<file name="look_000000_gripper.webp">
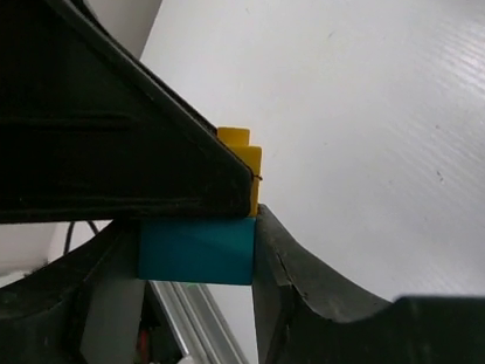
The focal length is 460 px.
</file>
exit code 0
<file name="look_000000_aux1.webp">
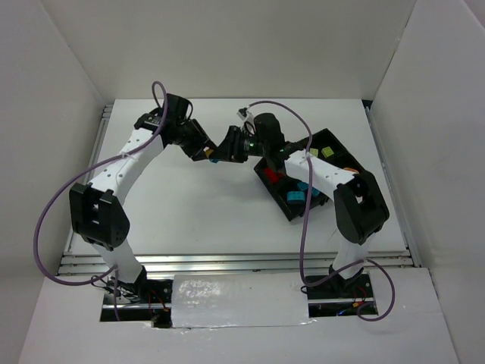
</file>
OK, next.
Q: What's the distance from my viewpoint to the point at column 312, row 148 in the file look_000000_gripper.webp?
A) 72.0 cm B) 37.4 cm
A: B) 37.4 cm
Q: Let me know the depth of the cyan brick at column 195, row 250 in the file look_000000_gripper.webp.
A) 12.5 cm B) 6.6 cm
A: A) 12.5 cm
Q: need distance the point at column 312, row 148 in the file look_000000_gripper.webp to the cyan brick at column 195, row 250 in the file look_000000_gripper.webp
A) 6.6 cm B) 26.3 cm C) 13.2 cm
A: B) 26.3 cm
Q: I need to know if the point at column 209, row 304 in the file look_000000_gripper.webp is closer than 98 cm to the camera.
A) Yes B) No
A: A) Yes
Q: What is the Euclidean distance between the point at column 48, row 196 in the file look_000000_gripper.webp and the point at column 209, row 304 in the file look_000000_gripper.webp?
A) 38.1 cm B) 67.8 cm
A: A) 38.1 cm
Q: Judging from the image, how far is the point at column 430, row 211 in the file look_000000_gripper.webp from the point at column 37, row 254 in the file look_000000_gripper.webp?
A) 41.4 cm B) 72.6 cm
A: B) 72.6 cm
